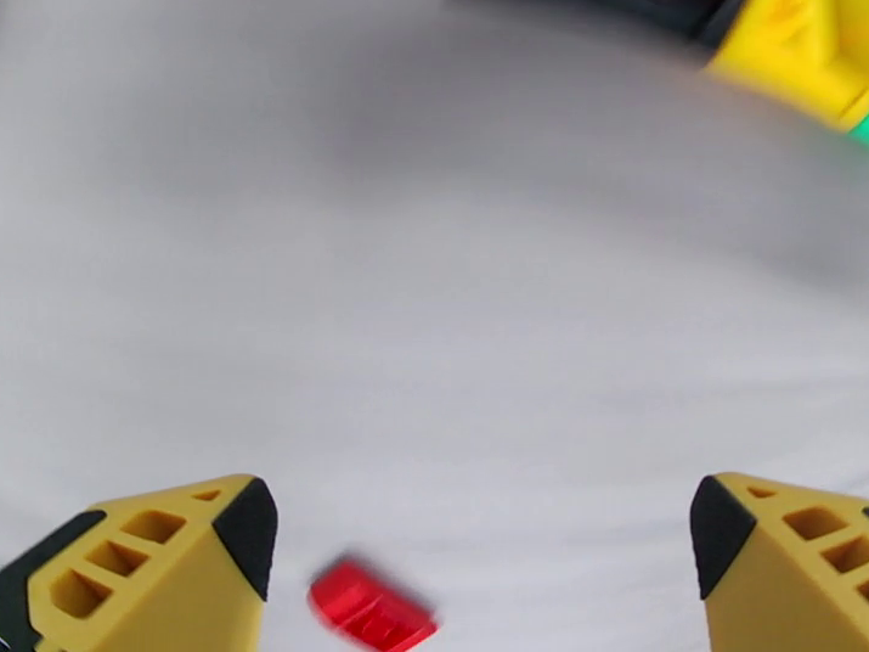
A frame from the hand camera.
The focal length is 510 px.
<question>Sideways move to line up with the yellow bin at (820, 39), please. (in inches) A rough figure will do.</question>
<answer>right 8 in</answer>
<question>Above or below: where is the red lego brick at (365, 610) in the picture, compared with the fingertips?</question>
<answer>below</answer>
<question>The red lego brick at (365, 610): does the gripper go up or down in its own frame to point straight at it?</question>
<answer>down</answer>
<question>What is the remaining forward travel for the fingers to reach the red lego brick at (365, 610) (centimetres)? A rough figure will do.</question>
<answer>4 cm</answer>
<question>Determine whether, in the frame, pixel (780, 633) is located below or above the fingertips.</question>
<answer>below</answer>
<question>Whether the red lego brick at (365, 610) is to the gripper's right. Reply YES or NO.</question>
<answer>NO</answer>
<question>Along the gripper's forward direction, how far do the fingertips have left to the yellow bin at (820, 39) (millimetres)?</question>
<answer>187 mm</answer>
